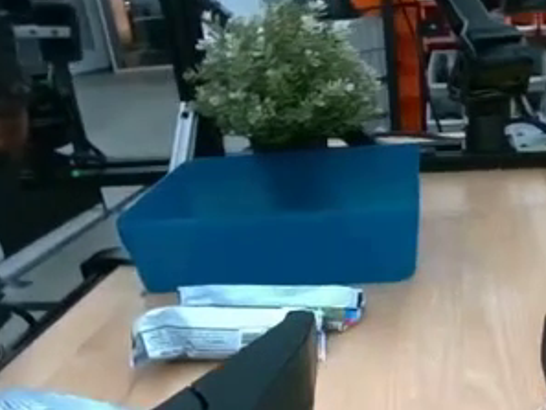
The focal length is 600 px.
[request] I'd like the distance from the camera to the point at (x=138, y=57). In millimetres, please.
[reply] 4914 mm
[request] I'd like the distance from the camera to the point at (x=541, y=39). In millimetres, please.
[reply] 2184 mm
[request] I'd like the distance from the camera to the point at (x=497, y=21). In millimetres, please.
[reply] 664 mm
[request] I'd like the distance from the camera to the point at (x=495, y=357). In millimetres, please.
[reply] 357 mm
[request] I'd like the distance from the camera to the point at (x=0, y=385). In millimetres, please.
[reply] 432 mm
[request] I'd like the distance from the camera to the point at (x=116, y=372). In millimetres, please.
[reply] 424 mm
